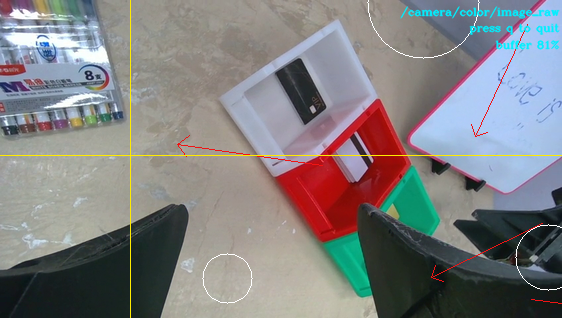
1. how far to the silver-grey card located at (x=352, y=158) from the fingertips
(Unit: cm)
32.6
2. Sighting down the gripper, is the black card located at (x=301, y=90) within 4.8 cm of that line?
No
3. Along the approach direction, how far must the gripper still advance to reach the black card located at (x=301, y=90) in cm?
28.1
